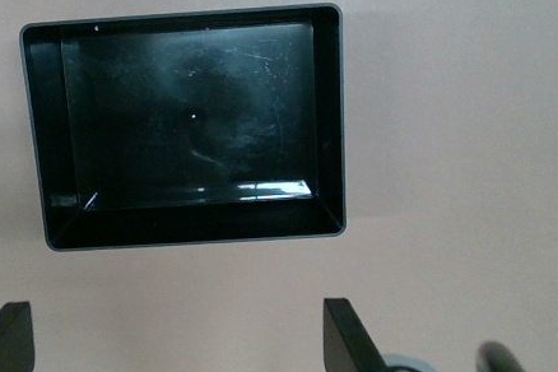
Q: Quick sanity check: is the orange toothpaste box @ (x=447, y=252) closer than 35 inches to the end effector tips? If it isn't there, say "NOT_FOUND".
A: NOT_FOUND
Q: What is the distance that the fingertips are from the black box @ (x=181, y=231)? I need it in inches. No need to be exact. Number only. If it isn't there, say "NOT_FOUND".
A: 15
